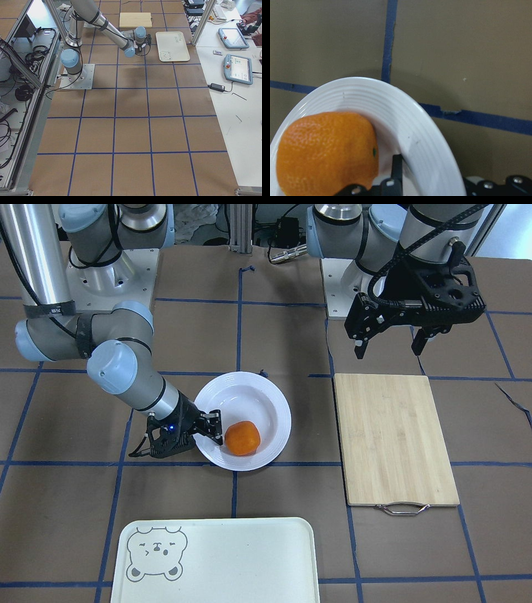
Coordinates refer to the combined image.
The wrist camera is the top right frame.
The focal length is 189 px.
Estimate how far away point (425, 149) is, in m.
0.129
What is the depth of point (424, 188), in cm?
12.8
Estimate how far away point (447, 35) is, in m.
0.145
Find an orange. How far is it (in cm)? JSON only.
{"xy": [325, 153], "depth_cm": 13.8}
